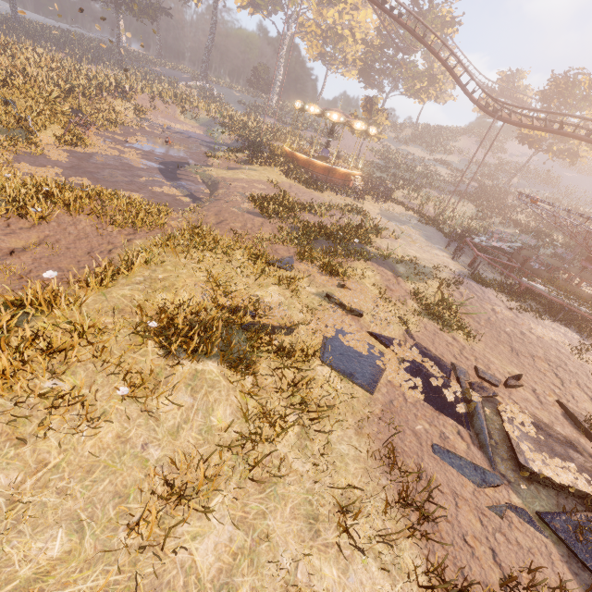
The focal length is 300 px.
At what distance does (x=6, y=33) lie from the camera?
41281 mm

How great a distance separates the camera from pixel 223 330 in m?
5.68

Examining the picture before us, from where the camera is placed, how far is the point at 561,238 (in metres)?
33.1

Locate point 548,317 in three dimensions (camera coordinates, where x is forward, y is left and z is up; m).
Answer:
(12.40, -10.60, -0.91)

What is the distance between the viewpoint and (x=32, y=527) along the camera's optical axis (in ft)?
10.1

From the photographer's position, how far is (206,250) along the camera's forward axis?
8.10 m

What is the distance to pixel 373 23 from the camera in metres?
52.0

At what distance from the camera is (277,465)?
4387 millimetres

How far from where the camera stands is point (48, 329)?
14.3ft

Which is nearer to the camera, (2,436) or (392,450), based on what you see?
(2,436)

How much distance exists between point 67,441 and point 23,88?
2109cm

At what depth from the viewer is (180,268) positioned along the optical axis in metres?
6.78

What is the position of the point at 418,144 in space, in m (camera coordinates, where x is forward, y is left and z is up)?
(57.53, -23.82, 29.39)

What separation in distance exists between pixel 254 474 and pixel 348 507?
1.40 meters

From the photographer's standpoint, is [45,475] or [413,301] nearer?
[45,475]

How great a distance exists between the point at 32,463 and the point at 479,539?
19.7ft

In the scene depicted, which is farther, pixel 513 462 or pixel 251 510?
pixel 513 462

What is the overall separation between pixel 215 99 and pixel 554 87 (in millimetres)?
47442

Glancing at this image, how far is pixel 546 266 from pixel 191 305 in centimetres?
2837

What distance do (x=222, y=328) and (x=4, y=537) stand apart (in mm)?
3800

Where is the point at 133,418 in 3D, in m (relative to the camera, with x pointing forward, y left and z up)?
(4.11, 2.26, -1.70)

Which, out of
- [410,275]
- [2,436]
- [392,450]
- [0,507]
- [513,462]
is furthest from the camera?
[410,275]

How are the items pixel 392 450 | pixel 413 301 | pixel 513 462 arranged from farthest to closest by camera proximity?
pixel 413 301 > pixel 513 462 > pixel 392 450
